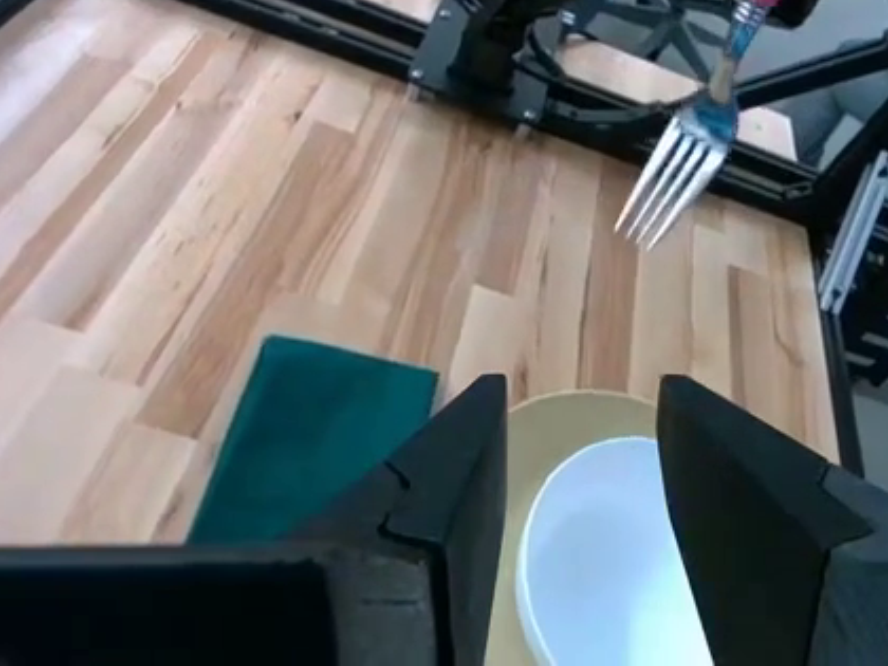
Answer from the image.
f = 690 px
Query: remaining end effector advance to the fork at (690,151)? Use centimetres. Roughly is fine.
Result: 17
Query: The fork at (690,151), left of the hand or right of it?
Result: right
